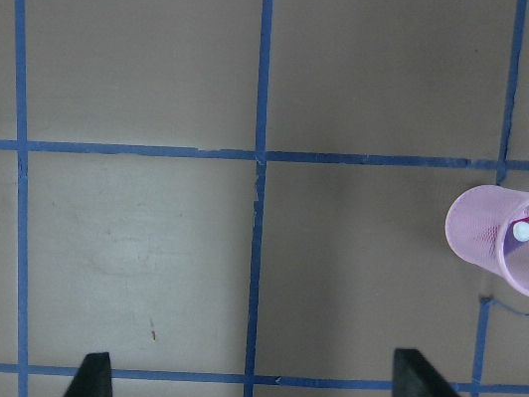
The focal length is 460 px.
tool tip to the cup at (480, 232) along axis (cm) = 24.7
the cup at (480, 232) lateral displacement (cm) = 22.0 right
